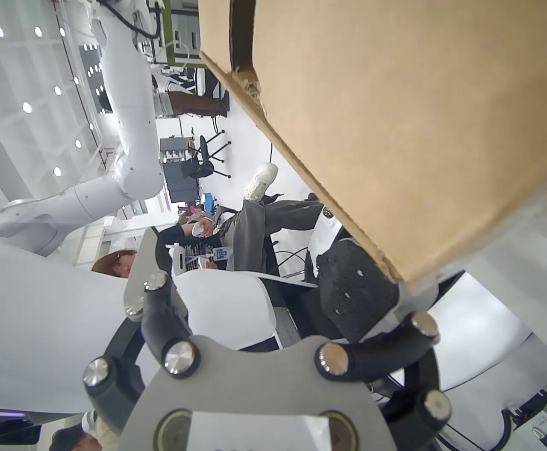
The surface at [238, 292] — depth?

Roughly 40.9 centimetres from the viewpoint.

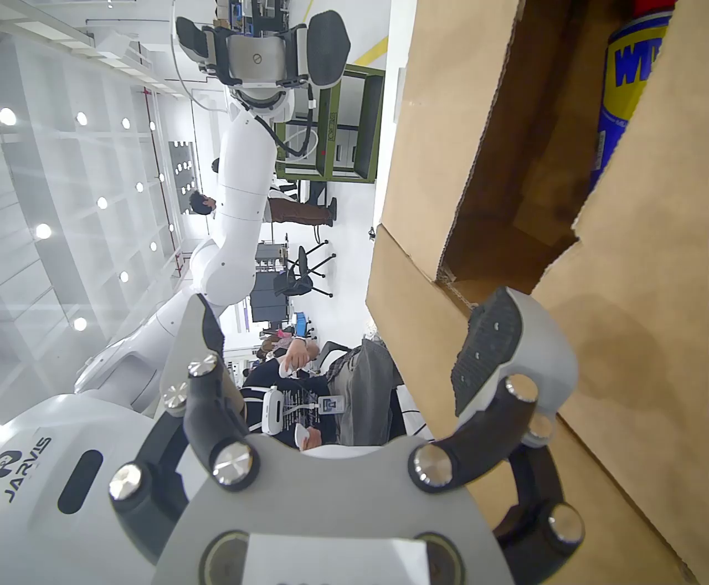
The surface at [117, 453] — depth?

Roughly 30.3 centimetres from the viewpoint.

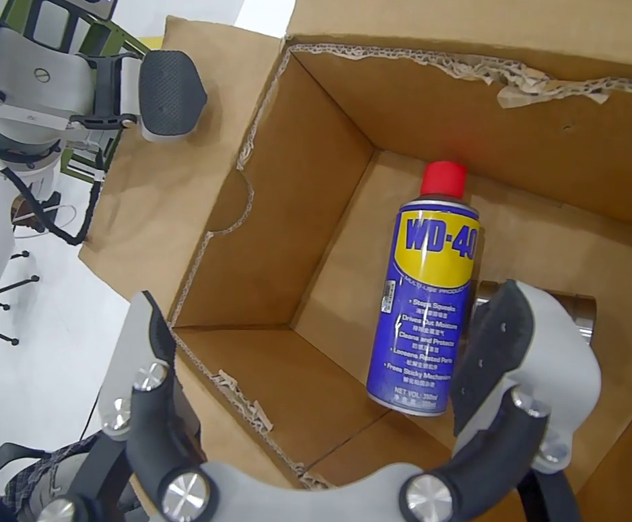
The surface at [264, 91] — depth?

Roughly 22.3 centimetres from the viewpoint.

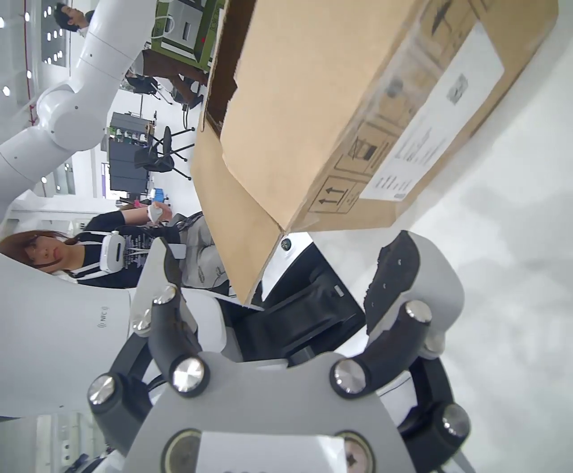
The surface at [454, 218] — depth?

Roughly 20.5 centimetres from the viewpoint.

